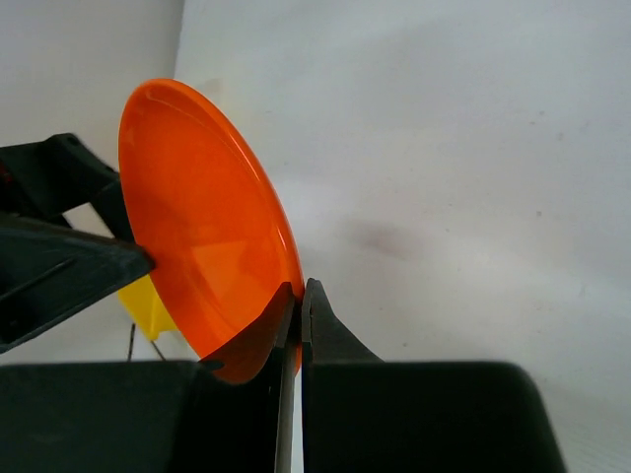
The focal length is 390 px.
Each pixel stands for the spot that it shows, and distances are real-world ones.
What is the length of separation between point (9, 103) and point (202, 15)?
364 millimetres

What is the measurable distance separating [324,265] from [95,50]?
2.164ft

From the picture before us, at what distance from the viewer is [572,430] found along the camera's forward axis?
203 mm

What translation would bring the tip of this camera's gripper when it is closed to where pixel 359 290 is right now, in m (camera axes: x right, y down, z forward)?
(0.041, 0.024, 0.184)

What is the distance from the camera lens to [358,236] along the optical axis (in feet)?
1.114

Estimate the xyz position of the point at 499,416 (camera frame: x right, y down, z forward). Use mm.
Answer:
(14, 14, 30)

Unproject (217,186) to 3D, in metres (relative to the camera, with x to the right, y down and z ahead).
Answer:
(-0.045, -0.023, 0.174)

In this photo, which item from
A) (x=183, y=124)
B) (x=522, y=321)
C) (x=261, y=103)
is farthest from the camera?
(x=261, y=103)

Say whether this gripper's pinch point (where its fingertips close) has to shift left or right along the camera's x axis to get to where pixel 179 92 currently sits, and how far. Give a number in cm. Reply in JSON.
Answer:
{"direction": "left", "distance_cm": 4.7}

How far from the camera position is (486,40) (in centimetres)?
25.8

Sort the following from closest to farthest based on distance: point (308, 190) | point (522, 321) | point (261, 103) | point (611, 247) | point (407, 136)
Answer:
point (611, 247), point (522, 321), point (407, 136), point (308, 190), point (261, 103)

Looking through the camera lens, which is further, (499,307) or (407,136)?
(407,136)

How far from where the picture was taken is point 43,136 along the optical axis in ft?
2.267

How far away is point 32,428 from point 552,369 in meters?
0.244

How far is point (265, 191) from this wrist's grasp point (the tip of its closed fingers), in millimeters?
41

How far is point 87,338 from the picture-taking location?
79.1 cm

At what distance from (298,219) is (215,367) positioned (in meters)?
0.344

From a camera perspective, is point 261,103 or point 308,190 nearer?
point 308,190

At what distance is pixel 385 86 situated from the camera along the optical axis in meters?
0.328

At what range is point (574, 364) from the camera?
0.205 m

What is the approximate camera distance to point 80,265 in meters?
0.191

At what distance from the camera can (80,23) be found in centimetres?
69.5

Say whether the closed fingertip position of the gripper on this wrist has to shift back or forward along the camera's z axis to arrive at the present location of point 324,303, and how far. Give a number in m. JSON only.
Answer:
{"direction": "back", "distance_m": 0.032}

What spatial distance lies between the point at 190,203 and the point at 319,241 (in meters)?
0.198

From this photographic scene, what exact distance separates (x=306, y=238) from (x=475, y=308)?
0.627 ft

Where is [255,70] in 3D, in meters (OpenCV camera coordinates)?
(-0.081, -0.223, 0.512)

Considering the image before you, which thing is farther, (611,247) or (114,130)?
(114,130)
